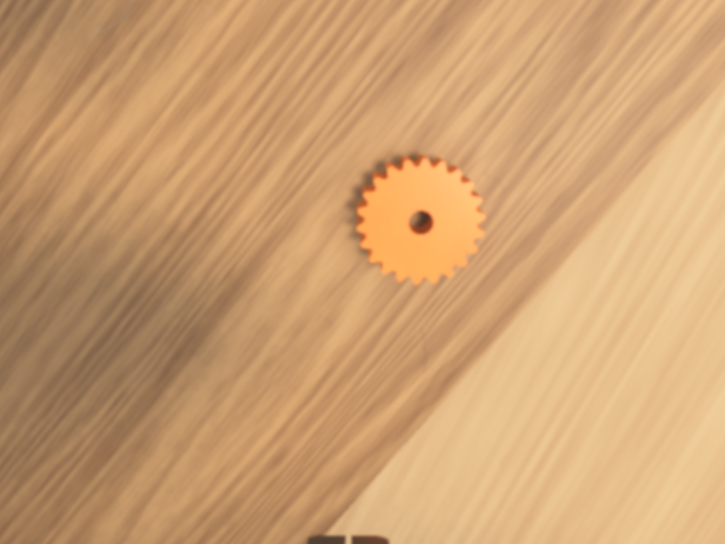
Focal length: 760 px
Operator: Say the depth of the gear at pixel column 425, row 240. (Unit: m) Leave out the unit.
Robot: 0.222
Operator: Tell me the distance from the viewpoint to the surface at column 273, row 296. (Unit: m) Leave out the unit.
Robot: 0.238
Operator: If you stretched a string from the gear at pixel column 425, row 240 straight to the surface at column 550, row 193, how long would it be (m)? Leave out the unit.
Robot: 0.042
